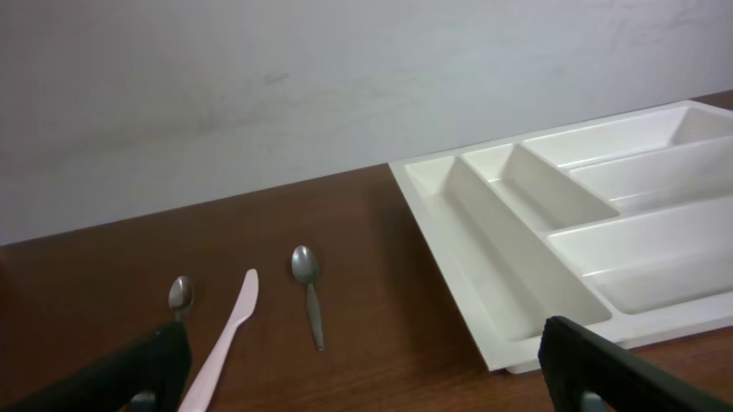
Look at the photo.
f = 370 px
How far must I translate sideways so my jaws align with the metal spoon at x=306, y=270? I need it in centimeters. No need to be exact. Leave out the unit. Count right as positive.

-6

How far past the fingertips, in the pointing direction, is the metal spoon at x=306, y=270? I need it in centimeters. No need to be exact. Leave out the unit.

25

